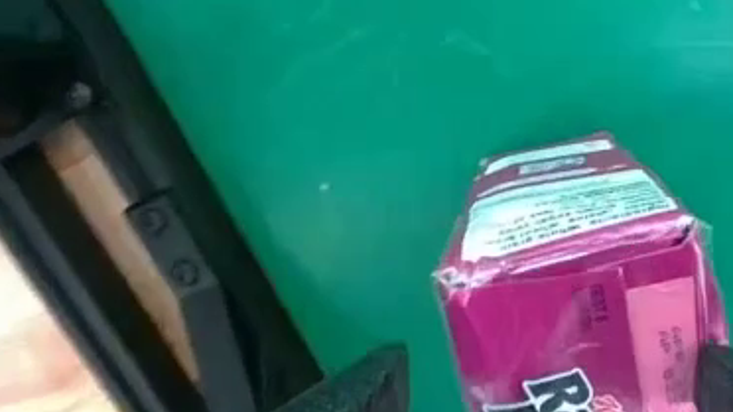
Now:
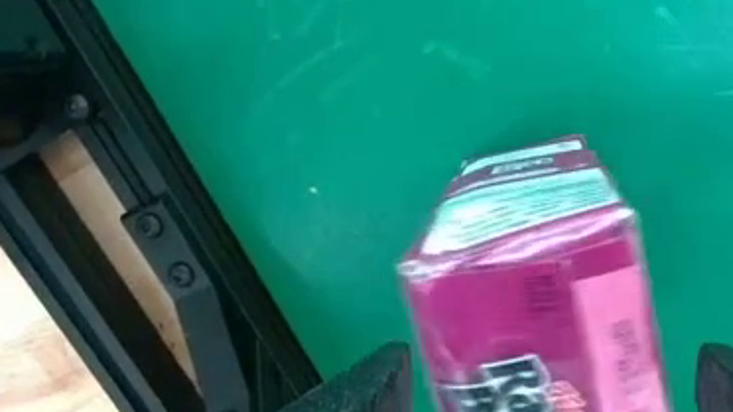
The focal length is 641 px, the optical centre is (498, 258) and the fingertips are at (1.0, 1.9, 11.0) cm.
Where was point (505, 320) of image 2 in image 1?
[550, 333]
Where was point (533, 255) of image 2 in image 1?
[582, 263]
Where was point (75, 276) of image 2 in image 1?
[74, 271]
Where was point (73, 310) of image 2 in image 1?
[71, 305]
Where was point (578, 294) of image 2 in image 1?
[628, 305]
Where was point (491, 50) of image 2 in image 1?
[512, 44]
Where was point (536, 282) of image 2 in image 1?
[585, 292]
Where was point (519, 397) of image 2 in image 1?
out of view
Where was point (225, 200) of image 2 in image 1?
[232, 195]
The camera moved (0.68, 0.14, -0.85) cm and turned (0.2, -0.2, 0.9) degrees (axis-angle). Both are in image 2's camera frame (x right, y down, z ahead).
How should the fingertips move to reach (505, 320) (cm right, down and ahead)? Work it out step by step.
In image 1: (550, 333)
Lens distortion: small
Corrected for the turn = (550, 333) rotated by (-0.2, 0.2, -0.9) degrees = (553, 334)
Disparity in x = 553 − 505 = 48 px
Pixels from centre = 553 − 498 = 55 px
Depth = (focal length × move right − pixels from centre × move ahead) ÷ disparity = (641 × 0.68 − 55 × (-0.85)) ÷ 48 = (435.88 − (-46.75)) ÷ 48 = 482.63 ÷ 48 = 10.1 cm
Right of the camera = (x − centre x) × depth ÷ focal length = (505 − 498) × 10.1 ÷ 641 = 0.1 cm
Down from the camera = (y − centre y) × depth ÷ focal length = (320 − 258) × 10.1 ÷ 641 = 1.0 cm
Offset = (right, down, depth) − fingertips = (0.1, 1.0, 10.1) − (1.0, 1.9, 11.0) = (-0.9, -0.9, -0.9) cm
Between the fingers? maybe
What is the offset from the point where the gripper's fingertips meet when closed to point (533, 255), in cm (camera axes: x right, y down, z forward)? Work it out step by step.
In image 1: (582, 263)
Lens distortion: small
Corrected for the turn = (582, 263) rotated by (-0.2, 0.2, -0.9) degrees = (584, 264)
Disparity in x = 584 − 533 = 51 px
Pixels from centre = 584 − 498 = 86 px
Depth = (focal length × move right − pixels from centre × move ahead) ÷ disparity = (641 × 0.68 − 86 × (-0.85)) ÷ 51 = (435.88 − (-73.1)) ÷ 51 = 508.98 ÷ 51 = 10.0 cm
Right of the camera = (x − centre x) × depth ÷ focal length = (533 − 498) × 10.0 ÷ 641 = 0.5 cm
Down from the camera = (y − centre y) × depth ÷ focal length = (255 − 258) × 10.0 ÷ 641 = 0.0 cm
Offset = (right, down, depth) − fingertips = (0.5, 0.0, 10.0) − (1.0, 1.9, 11.0) = (-0.5, -1.9, -1.0) cm
Between the fingers? no
